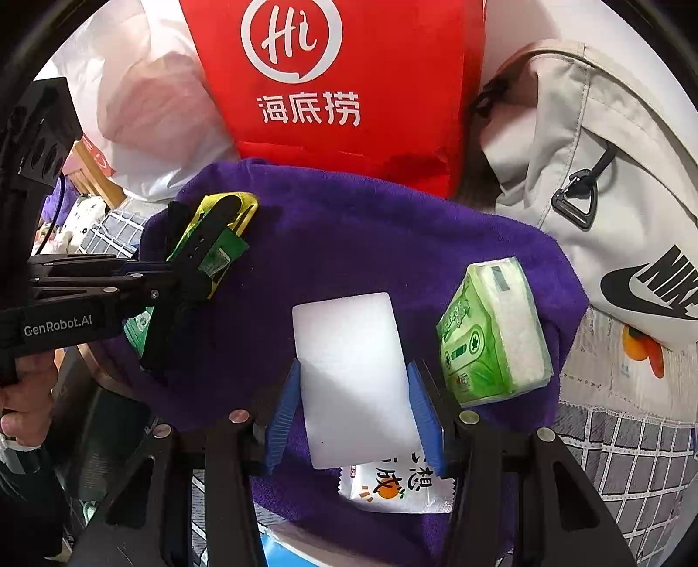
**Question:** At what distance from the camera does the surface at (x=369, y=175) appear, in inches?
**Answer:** It's 7.7 in away.

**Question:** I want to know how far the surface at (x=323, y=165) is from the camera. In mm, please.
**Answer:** The surface at (x=323, y=165) sits about 207 mm away.

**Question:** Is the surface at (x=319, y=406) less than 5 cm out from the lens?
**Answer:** no

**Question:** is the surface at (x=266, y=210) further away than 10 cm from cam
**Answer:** yes

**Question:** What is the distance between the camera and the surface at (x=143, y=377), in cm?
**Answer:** Roughly 13.8 cm.

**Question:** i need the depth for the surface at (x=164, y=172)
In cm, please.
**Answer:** It's 22.5 cm away.

